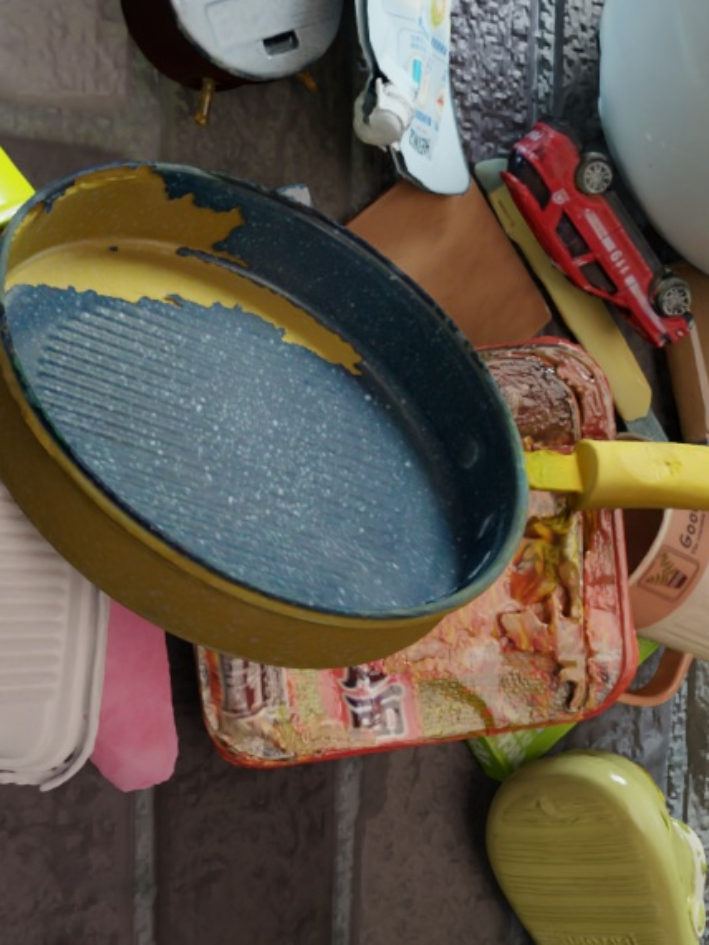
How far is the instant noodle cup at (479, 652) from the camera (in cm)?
64.4
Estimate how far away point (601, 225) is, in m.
0.681
